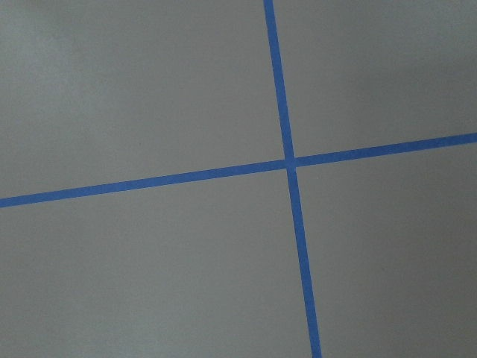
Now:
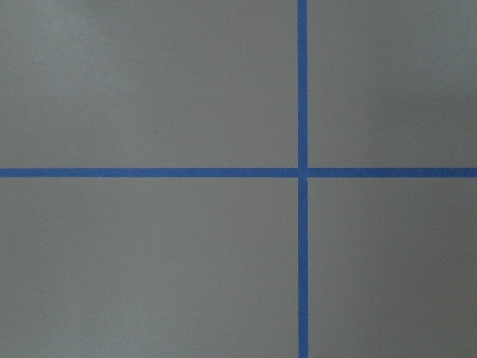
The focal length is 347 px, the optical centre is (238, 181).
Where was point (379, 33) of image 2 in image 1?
[348, 14]
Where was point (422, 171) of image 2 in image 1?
[408, 145]
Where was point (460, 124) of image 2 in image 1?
[439, 93]
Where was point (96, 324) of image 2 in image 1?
[107, 340]
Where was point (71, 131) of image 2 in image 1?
[56, 153]
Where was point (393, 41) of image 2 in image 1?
[363, 20]
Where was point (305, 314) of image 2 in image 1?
[311, 303]
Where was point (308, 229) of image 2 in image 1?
[303, 218]
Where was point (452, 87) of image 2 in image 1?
[426, 58]
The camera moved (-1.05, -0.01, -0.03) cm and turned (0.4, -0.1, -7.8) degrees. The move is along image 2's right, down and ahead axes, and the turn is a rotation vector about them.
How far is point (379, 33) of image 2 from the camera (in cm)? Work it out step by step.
Match in image 1: (348, 14)
Lens distortion: small
With the camera's turn undone = (348, 14) rotated by (-0.4, 0.1, 7.8) degrees = (370, 33)
Parallax in x = 370 − 379 = -9 px, too small to triangulate
Estimated depth ≈ 36.3 cm
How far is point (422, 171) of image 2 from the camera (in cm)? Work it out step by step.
Match in image 1: (408, 145)
Lens distortion: small
With the camera's turn undone = (408, 145) rotated by (-0.4, 0.1, 7.8) degrees = (412, 171)
Parallax in x = 412 − 422 = -10 px
Pixels from centre = 412 − 238 = 174 px
Depth = (focal length × move right − pixels from centre × move ahead) ÷ parallax = (347 × (-1.05) − 174 × (-0.03)) ÷ (-10) = (-364.35 − (-5.22)) ÷ (-10) = -359.13 ÷ (-10) = 35.9 cm
